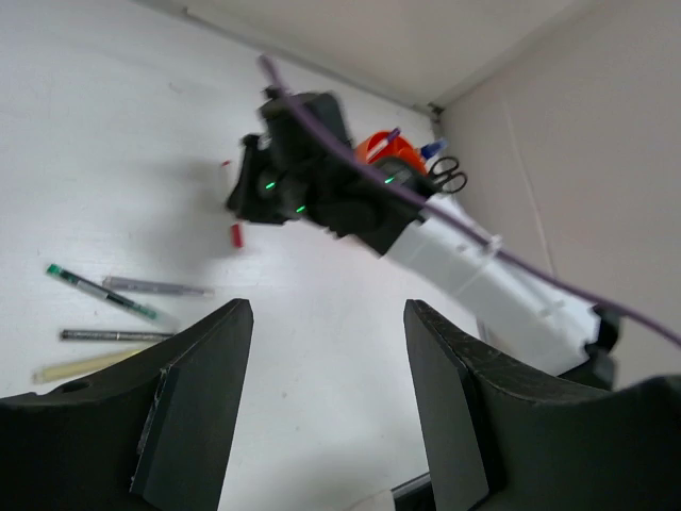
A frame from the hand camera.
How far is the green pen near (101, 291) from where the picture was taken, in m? The depth is 0.427 m.
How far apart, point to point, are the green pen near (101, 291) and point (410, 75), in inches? Close to 27.6 in.
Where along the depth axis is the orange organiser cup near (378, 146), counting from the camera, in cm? Approximately 64.7 cm.
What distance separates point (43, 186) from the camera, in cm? Roughly 42.5 cm from the viewpoint.
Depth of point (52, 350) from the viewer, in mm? The depth is 393 mm.
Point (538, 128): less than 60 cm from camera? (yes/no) no
